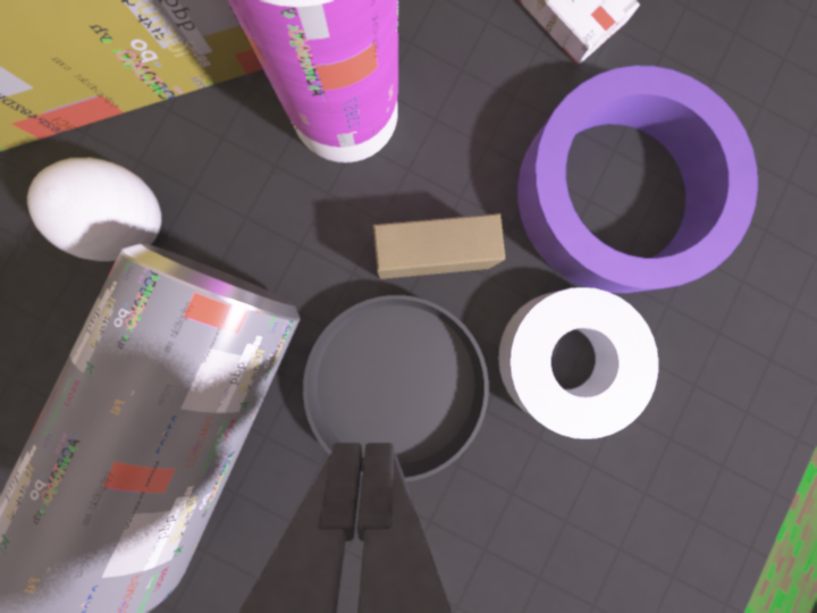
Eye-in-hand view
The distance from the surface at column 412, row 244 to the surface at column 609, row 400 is 113 mm.
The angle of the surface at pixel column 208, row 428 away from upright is 37 deg.
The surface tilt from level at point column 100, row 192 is 38 deg.
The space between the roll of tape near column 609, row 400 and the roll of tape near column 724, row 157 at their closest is 4 mm.
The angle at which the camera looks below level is 87 deg.
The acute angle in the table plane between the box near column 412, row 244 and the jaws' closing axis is 7 deg.
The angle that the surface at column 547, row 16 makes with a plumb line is 0 deg.
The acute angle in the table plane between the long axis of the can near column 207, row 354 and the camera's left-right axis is 67 deg.
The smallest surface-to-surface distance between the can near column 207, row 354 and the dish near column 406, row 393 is 12 mm.
